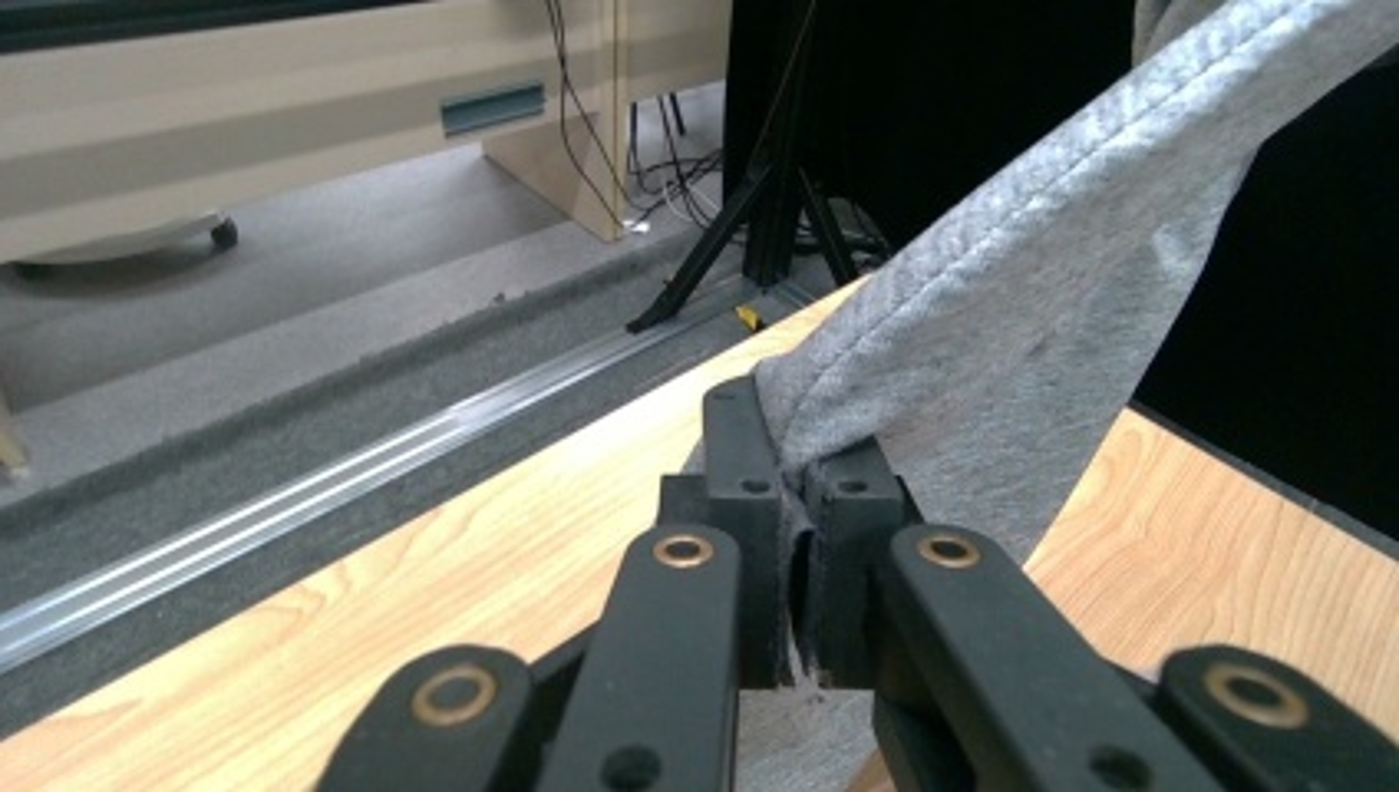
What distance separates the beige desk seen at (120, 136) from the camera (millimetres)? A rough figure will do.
962
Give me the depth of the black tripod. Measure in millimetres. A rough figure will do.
1470
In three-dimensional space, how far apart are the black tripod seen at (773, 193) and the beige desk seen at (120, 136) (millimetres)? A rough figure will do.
1067
